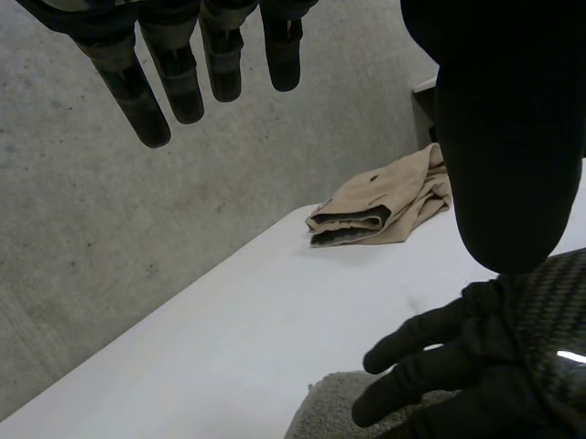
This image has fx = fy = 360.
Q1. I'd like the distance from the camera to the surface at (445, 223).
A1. ~54.3 cm

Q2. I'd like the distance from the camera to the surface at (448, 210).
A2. ~57.8 cm

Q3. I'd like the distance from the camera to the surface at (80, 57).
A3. ~63.3 cm

